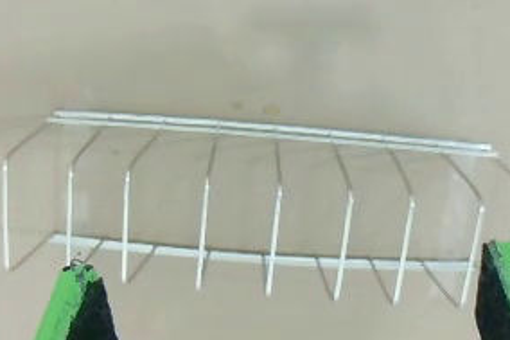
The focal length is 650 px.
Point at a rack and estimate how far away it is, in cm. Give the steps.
Pixel: (211, 193)
Edge pixels: (263, 289), (274, 124)
Apparent size = sqrt((274 - 263)^2 + (289 - 124)^2) = 165 px
Actual size ≈ 11.7 cm
Depth = focal length * actual size / apparent size = 650 * 11.7 / 165 = 46.1 cm
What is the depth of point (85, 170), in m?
0.43
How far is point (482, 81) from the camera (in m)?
0.43
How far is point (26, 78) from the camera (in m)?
0.42
